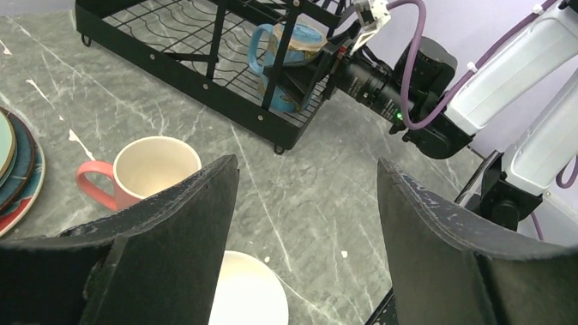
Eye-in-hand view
Q1. The white bowl seen at <250, 299>: which way does the mug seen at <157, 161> have to move to get there, right or left?
A1. right

Q2. To drag the white bowl seen at <250, 299> across to the mug, does it go up or down in the image?
A2. up

